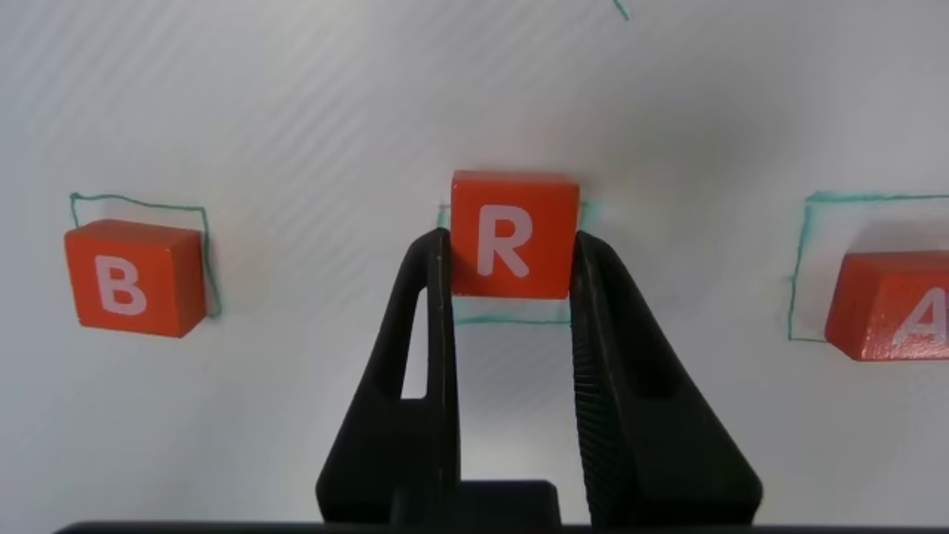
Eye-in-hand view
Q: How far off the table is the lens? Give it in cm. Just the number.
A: 13.6
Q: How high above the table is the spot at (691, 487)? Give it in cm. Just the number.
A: 8.6
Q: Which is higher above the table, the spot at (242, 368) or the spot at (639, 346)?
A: spot at (639, 346)
